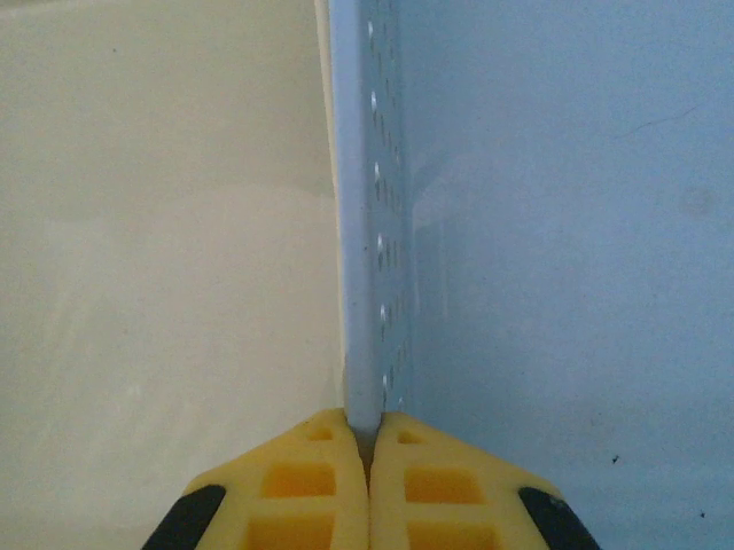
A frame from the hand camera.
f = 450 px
Now find how far the blue basket @ (361, 229) is from the spot at (36, 120). Measure in inches. No need to be exact.
7 in
Out of the spot at (585, 403) and the spot at (368, 32), which is closer in?
The spot at (368, 32)
the depth at the blue basket @ (361, 229) in inches? No need to be exact.
3 in
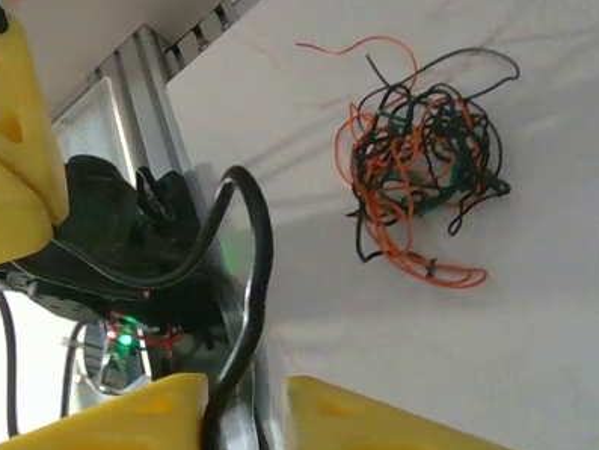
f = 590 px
Now find how far the spot at (181, 355) is from the spot at (248, 222). Measure in inches. No need to be exact.
4 in
Out of the spot at (509, 11) and the spot at (227, 2), which is closer in?
The spot at (509, 11)
the depth at the spot at (248, 222) in inches? No need to be exact.
16 in
